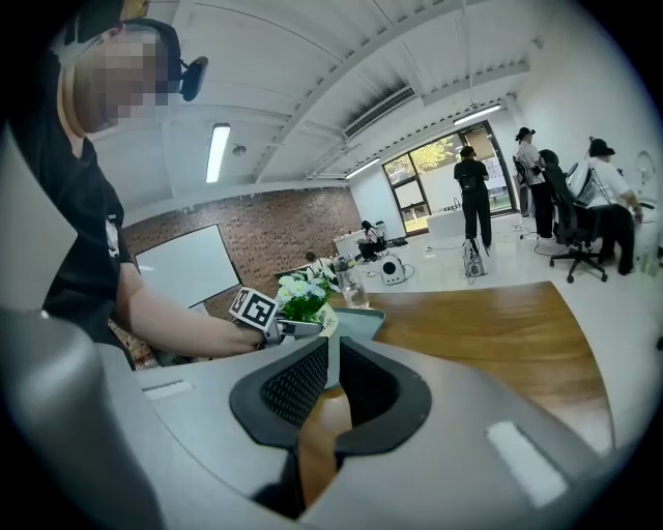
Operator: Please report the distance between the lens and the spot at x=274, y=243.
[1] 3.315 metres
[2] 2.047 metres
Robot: [1]
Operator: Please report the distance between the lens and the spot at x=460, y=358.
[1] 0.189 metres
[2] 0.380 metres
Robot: [1]
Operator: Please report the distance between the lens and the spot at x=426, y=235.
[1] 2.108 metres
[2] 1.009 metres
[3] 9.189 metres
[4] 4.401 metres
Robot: [4]
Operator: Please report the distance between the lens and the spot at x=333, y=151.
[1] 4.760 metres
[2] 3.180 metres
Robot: [2]
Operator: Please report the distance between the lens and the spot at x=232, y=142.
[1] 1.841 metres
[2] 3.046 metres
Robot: [1]
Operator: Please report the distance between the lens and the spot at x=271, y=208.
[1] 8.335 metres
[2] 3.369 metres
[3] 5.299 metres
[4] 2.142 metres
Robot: [2]
